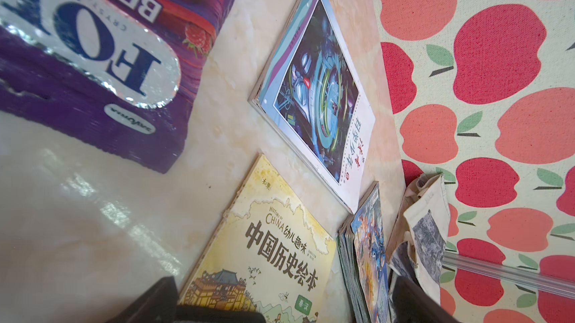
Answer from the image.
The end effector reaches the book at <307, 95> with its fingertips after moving 0.026 meters right, 0.033 meters up and 0.200 meters forward.
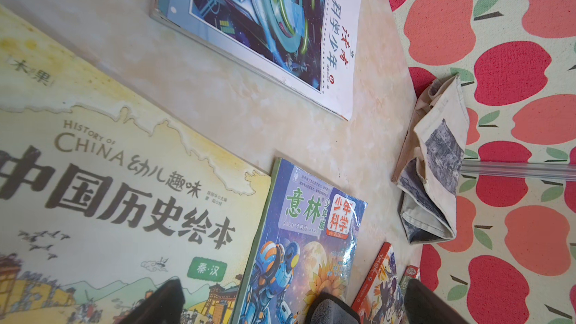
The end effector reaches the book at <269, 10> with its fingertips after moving 0.023 meters left, 0.107 meters up and 0.191 meters forward.
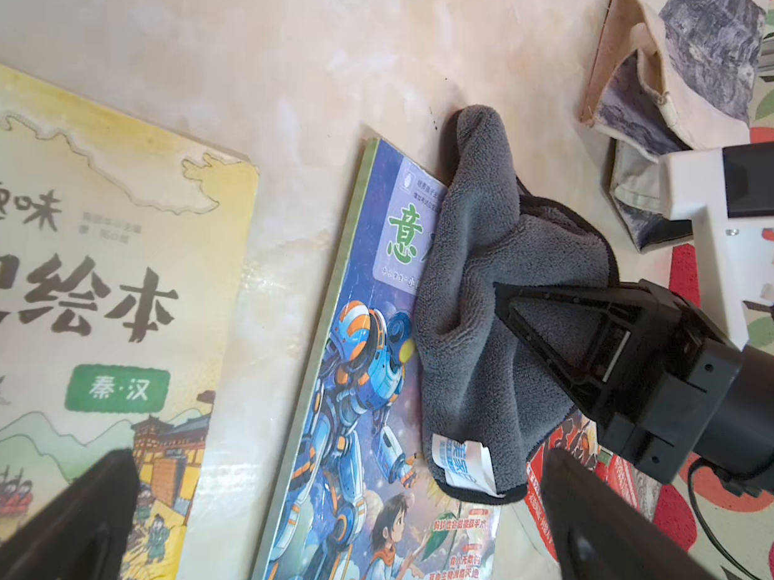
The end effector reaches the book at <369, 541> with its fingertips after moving 0.016 meters right, 0.160 meters down and 0.071 meters forward.
